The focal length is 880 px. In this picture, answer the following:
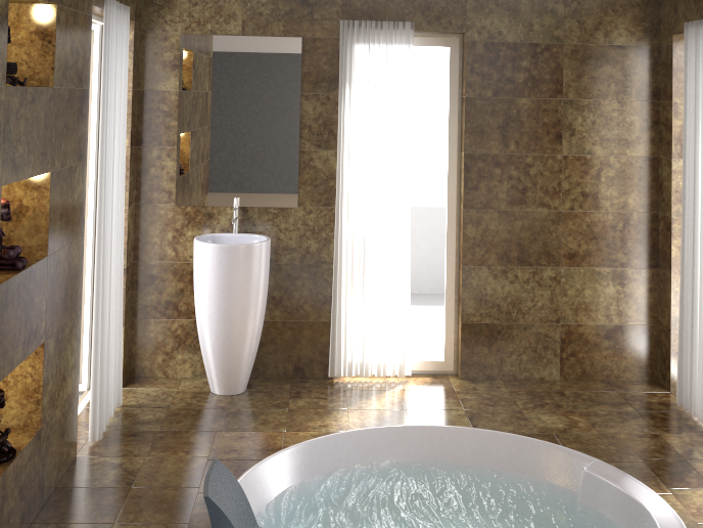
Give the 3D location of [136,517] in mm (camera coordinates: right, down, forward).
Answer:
(-898, 1022, 4043)

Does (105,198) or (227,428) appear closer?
(105,198)

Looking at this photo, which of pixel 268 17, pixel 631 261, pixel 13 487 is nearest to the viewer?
pixel 13 487

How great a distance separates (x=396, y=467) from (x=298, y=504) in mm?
575

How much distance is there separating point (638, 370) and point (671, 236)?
0.91 meters

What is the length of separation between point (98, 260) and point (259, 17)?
72.8 inches

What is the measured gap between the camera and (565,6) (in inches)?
215

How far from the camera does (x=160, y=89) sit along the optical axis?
5.48m

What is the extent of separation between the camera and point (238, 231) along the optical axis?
223 inches

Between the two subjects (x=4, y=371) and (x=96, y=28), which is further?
(x=96, y=28)

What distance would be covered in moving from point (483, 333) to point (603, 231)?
1.00m

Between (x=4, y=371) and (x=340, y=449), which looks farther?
(x=340, y=449)

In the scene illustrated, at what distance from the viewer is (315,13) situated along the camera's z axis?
5423mm

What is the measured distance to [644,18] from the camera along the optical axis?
5.51 metres

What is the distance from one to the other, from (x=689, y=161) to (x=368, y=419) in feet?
7.68

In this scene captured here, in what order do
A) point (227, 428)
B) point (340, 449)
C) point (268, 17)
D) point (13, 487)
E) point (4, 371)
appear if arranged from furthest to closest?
point (268, 17) > point (227, 428) > point (340, 449) > point (13, 487) > point (4, 371)

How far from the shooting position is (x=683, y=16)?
517 centimetres

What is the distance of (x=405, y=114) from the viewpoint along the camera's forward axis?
5.52 meters

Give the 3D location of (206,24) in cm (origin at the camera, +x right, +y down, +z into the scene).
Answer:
(-92, -149, 541)

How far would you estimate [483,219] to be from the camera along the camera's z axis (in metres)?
5.71

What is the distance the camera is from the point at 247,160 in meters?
5.57

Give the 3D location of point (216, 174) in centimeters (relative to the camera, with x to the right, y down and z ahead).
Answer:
(-85, -56, 558)

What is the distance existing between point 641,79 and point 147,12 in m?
3.19
